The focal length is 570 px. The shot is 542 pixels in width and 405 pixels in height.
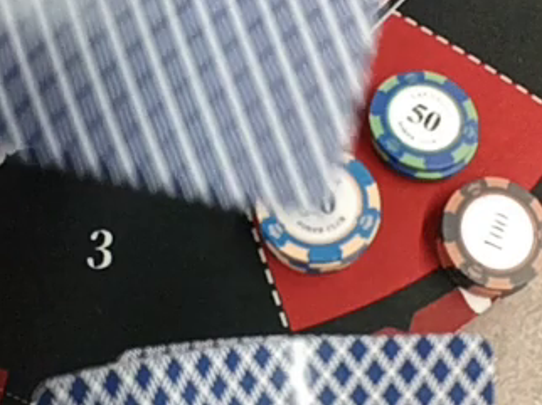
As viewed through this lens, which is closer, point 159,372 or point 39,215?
point 159,372

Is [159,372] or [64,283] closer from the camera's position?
[159,372]

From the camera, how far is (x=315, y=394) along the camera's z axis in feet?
0.199

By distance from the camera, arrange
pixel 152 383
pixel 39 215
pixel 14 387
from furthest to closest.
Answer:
pixel 39 215 → pixel 14 387 → pixel 152 383

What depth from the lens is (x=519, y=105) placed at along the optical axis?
8.11 inches

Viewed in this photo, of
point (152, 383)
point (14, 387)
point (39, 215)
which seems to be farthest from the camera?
point (39, 215)

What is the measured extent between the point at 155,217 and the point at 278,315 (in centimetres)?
5.5

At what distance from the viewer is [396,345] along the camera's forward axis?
6.4cm

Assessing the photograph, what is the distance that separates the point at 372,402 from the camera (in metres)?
0.062

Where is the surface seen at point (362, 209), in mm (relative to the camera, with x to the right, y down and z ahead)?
(29, 2, 180)

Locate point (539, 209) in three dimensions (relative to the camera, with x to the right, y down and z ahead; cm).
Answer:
(9.3, 0.2, 18.1)

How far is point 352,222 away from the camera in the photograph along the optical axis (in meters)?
0.178

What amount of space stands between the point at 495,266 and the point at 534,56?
9.8 centimetres

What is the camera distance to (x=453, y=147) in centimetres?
19.0

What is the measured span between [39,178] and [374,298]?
0.130 metres

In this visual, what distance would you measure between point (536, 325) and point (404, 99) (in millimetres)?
93

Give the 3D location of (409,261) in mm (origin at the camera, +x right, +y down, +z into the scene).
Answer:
(47, 20, 187)

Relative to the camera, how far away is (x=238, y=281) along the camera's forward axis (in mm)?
187

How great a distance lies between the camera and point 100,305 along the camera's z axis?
186 millimetres

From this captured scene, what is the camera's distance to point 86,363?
179 millimetres

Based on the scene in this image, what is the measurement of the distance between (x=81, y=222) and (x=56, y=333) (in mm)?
41

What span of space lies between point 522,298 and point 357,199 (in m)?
0.069

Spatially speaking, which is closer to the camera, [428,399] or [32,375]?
[428,399]
